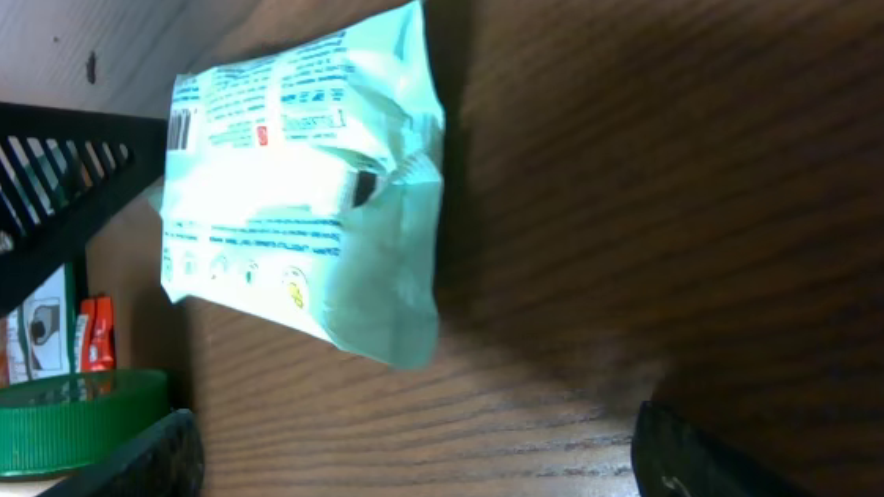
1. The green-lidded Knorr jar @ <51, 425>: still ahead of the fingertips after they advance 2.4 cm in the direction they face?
Yes.
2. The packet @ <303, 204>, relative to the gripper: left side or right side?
Left.
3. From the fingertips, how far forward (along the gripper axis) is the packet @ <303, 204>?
About 0.046 m.
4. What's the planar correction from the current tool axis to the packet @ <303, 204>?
Left 0.025 m / up 0.034 m.
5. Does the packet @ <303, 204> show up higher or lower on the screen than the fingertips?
Higher.
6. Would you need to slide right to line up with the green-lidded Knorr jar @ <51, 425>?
No.
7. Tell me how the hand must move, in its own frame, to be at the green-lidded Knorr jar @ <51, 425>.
Left 0.120 m / down 0.048 m / forward 0.060 m.
